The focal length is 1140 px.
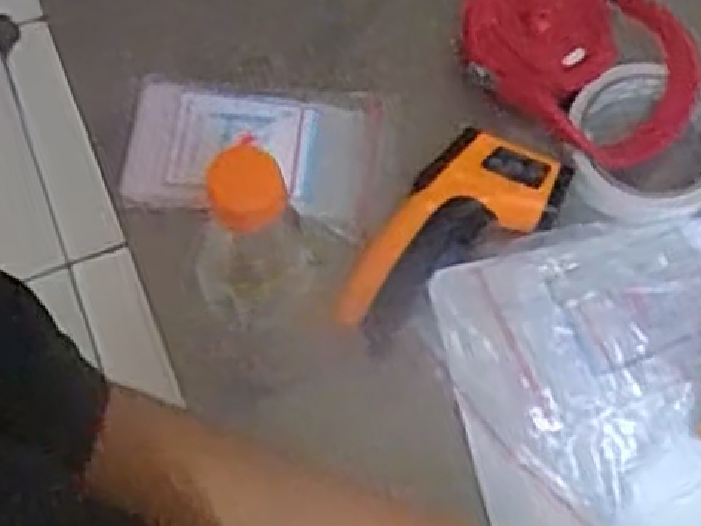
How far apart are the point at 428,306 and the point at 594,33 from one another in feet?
0.638

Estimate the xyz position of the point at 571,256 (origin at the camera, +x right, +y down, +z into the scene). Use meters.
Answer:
(0.123, -0.004, 0.639)

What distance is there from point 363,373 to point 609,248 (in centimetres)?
15.5

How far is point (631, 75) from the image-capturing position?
0.681m

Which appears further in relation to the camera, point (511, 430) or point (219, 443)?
point (511, 430)

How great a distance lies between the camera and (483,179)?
64.3 cm

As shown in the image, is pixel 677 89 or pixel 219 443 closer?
pixel 219 443

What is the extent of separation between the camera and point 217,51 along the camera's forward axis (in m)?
0.876

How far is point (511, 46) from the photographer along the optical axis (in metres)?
0.656

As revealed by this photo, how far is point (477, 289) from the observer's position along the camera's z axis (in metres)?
0.642

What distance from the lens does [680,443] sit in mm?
607

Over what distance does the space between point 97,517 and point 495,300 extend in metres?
0.319

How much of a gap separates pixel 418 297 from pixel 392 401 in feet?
0.198

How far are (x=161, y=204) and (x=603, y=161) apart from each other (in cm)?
26.4

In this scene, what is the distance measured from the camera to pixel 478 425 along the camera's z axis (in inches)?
24.82

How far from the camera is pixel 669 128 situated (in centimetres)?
67.1

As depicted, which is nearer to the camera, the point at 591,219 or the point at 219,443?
the point at 219,443

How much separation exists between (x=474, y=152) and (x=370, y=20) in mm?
256

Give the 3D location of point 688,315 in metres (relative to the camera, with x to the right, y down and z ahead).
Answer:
(0.185, 0.029, 0.631)

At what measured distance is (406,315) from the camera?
64.1 cm

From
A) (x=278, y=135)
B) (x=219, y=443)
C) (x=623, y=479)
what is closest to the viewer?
(x=219, y=443)

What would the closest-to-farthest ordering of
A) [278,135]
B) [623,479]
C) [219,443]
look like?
[219,443], [623,479], [278,135]

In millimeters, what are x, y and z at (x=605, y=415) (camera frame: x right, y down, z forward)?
(136, 81, 617)
